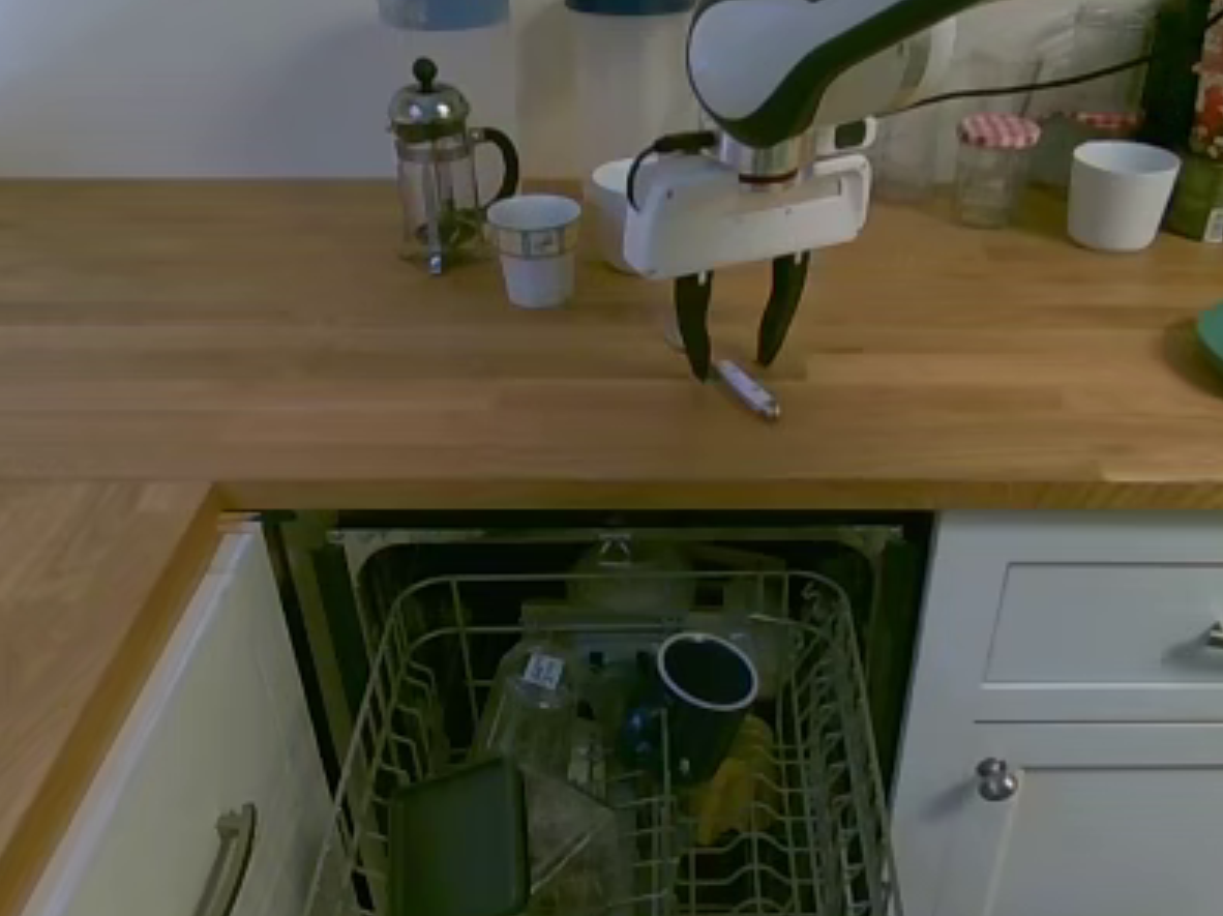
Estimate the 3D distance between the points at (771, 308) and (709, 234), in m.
0.117
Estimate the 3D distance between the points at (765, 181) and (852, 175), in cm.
8.7
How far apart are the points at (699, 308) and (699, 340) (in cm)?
2.6
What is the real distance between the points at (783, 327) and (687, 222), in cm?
14.6
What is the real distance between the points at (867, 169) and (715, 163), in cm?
12.7
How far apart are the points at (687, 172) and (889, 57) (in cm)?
17.1
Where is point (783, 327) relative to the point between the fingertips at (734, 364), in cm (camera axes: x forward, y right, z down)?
-1.0, 3.9, -2.8
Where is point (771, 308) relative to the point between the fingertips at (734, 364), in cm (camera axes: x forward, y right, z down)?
-0.7, 2.9, -4.3
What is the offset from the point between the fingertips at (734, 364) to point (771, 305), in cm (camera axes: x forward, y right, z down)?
-0.8, 2.9, -4.6
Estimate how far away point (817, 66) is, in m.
0.673
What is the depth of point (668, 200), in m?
0.852
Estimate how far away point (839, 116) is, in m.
0.739
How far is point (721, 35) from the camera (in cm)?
69.7
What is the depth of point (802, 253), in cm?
94.9
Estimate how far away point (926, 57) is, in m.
0.749
